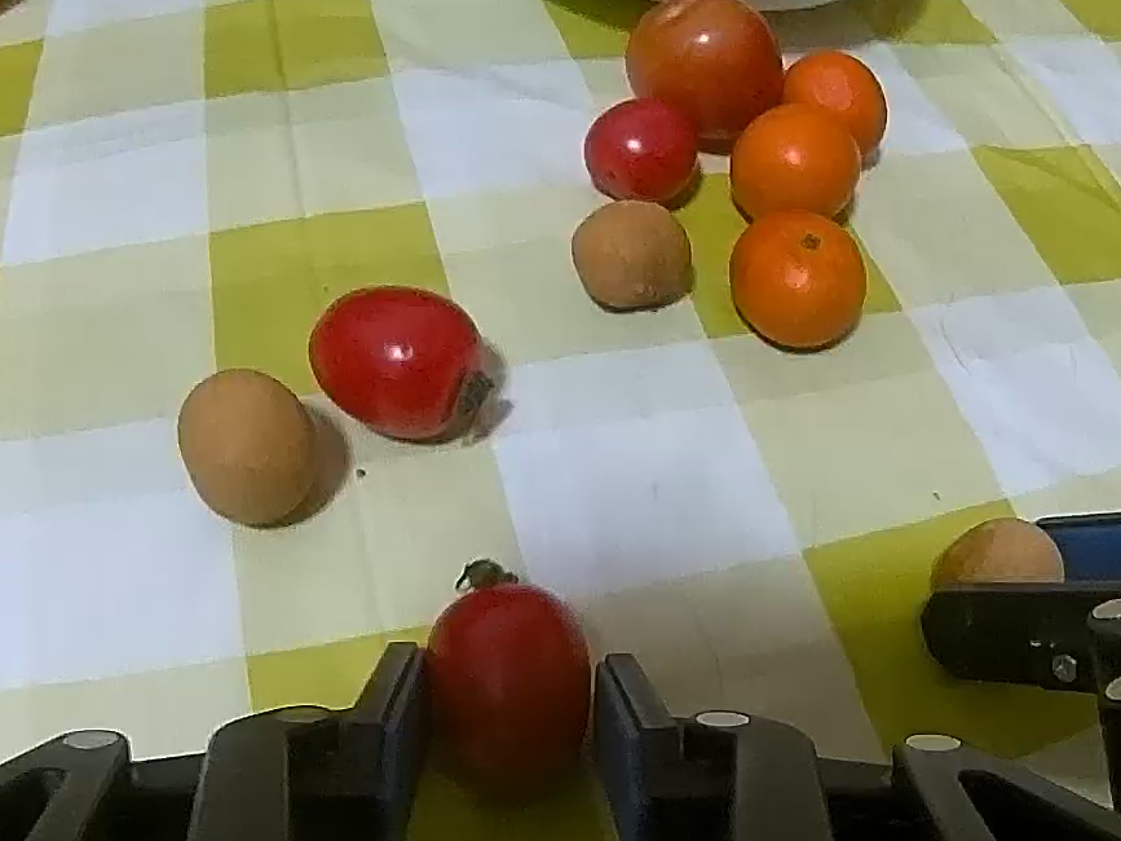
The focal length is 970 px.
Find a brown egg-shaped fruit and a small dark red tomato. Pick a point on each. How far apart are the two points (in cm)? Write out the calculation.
Brown egg-shaped fruit: at (248, 448), depth ≈ 17.2 cm
Small dark red tomato: at (643, 150), depth ≈ 23.4 cm
Difference in the image plane ≈ 11.0 cm
Depth difference = 23.4 - 17.2 = 6.2 cm
Distance = √(difference in the image plane² + depth difference²) = √(11.0² + 6.2²) = 12.6 cm
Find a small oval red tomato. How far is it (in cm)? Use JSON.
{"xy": [510, 690], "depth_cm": 14.3}
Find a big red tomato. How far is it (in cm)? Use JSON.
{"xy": [704, 62], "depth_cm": 23.5}
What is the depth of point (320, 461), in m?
0.20
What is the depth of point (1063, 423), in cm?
21.7
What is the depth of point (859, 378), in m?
0.22
